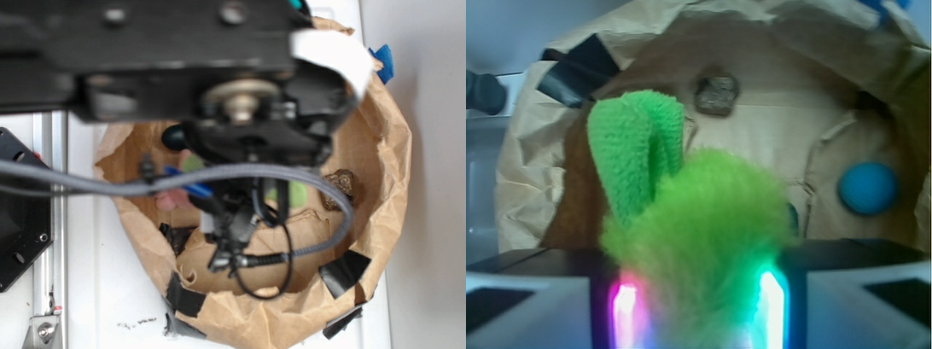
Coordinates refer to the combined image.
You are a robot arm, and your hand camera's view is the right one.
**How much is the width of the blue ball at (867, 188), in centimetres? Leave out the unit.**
4.2

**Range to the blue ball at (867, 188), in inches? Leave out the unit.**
6.8

